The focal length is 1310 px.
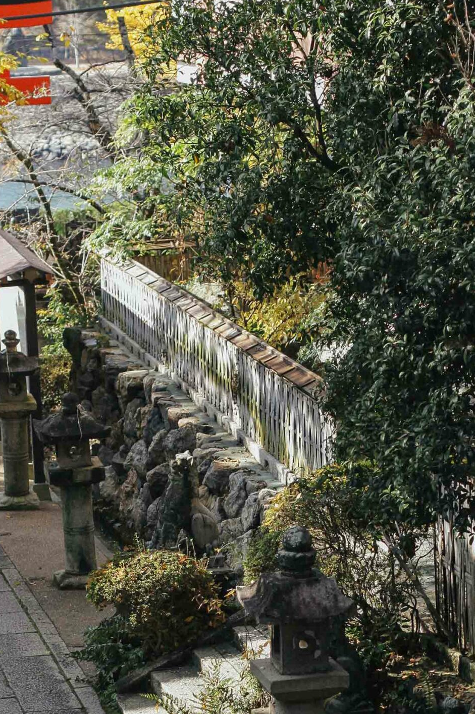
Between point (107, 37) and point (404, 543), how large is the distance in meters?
44.6

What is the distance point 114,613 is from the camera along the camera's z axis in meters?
11.2

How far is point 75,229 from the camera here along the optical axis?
21259 mm

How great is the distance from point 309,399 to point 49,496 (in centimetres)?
565

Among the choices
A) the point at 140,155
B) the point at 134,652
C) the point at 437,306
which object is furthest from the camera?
the point at 140,155

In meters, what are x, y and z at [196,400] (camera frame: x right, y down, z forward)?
(-0.47, 0.50, 14.96)

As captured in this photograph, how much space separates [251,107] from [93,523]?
583cm

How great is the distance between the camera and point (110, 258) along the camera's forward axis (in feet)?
62.7

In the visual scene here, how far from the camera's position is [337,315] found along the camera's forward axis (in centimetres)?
878

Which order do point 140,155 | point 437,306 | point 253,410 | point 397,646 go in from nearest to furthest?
1. point 437,306
2. point 397,646
3. point 253,410
4. point 140,155

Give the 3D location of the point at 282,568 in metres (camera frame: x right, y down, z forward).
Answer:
(0.25, 1.17, 7.20)

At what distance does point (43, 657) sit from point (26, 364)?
5069mm

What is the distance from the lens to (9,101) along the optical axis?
16689 millimetres

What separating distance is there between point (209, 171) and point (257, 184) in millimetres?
503

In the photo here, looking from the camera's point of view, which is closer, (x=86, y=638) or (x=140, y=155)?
(x=86, y=638)

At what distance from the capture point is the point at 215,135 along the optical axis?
31.2ft

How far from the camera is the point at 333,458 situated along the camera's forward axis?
10.3 metres

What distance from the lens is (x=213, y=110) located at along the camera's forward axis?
9731 mm

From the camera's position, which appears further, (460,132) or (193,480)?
(193,480)

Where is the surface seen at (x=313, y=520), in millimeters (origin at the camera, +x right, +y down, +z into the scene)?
(527, 1137, 9029)

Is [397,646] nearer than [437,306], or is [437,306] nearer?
[437,306]

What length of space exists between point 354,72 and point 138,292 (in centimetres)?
962

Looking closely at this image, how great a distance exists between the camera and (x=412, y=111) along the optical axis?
7.94 meters
